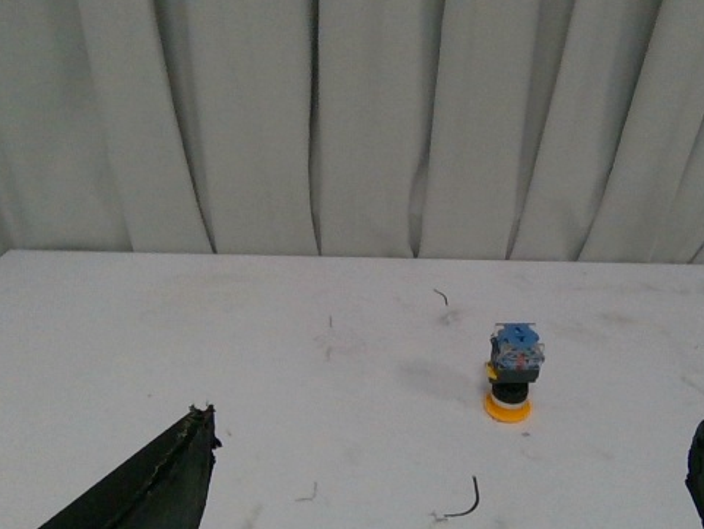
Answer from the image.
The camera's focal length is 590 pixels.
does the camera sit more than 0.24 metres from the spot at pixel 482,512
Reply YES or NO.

YES.

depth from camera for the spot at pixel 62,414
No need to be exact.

It's about 0.47 metres away.

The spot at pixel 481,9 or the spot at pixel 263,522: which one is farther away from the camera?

I think the spot at pixel 481,9.

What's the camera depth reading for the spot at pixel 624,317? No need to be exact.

I'd say 0.58 metres.

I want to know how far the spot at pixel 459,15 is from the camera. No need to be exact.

0.53 metres, roughly.

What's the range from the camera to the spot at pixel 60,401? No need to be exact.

About 0.48 metres from the camera.

